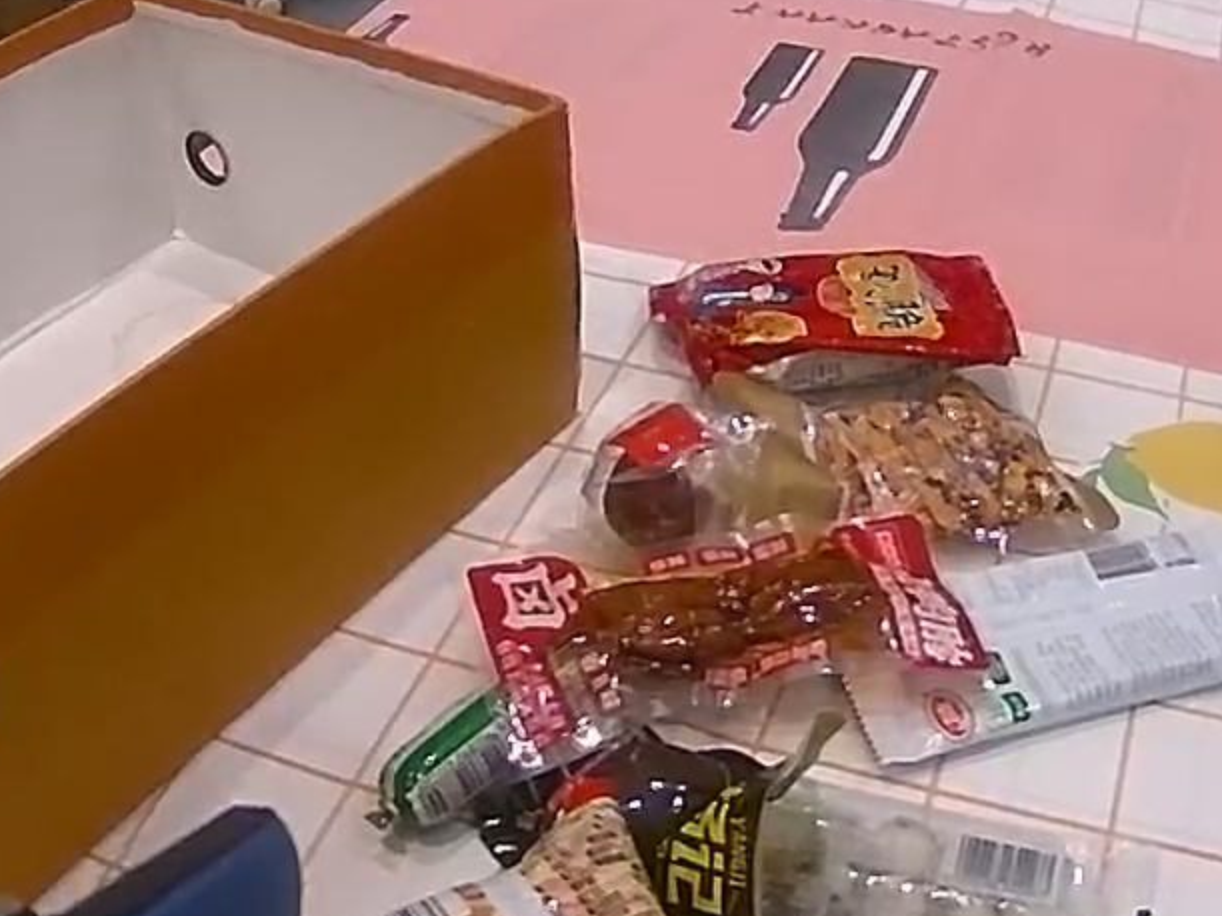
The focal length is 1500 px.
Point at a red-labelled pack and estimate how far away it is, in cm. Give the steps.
Position in the image: (827, 319)
Edges: (675, 335), (1004, 300)
Size in pixels = sqrt((1004 - 675)^2 + (335 - 300)^2) = 331 px
True size: about 11.4 cm
Depth = focal length * true size / size in pixels = 1500 * 11.4 / 331 = 51.7 cm
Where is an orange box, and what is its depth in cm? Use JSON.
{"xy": [205, 381], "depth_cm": 33.3}
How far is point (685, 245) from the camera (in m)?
0.581
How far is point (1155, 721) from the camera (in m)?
0.405
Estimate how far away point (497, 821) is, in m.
0.363
